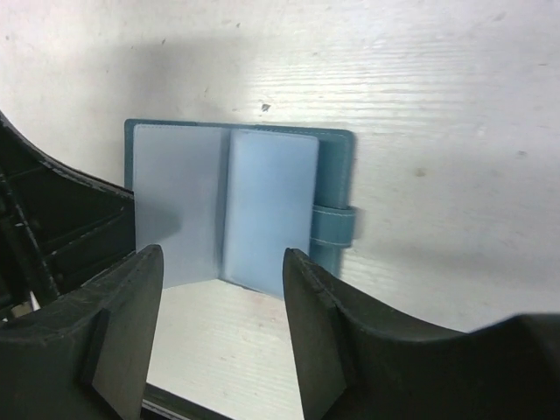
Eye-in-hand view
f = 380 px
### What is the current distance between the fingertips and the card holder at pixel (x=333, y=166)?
9.7 centimetres

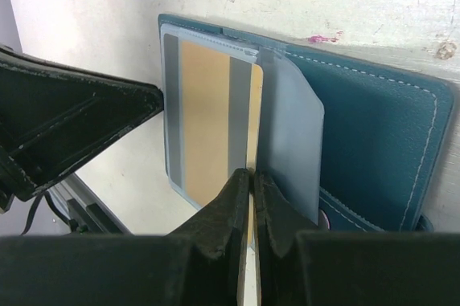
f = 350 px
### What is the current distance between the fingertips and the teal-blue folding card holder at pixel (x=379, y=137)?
6.0 centimetres

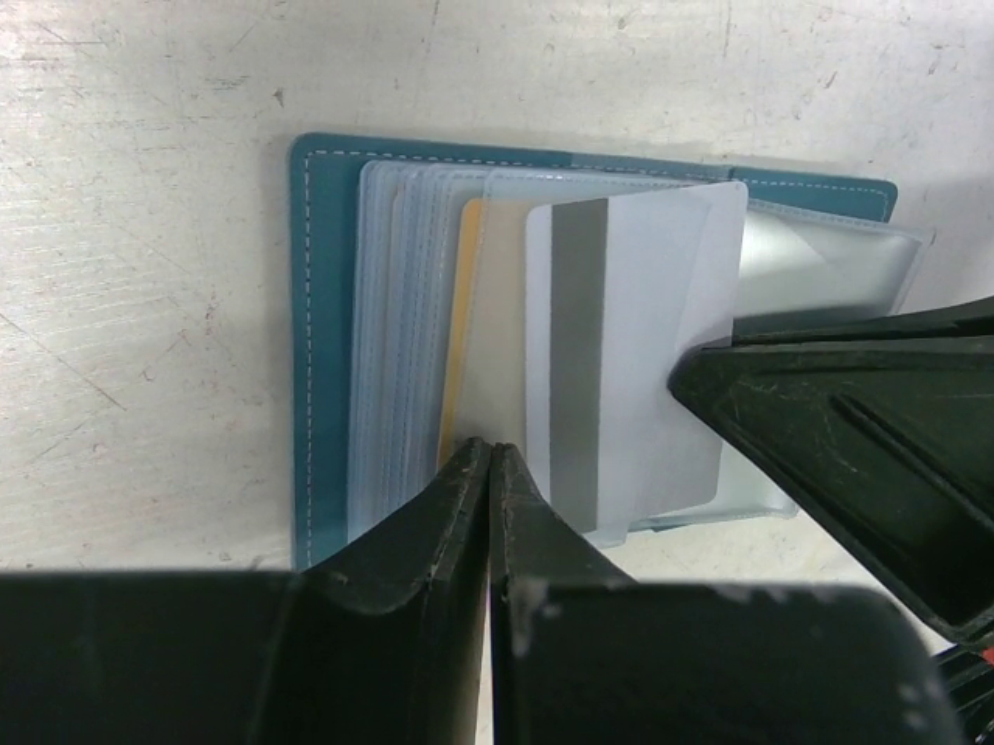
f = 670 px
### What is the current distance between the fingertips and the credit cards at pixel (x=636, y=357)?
4.4 centimetres

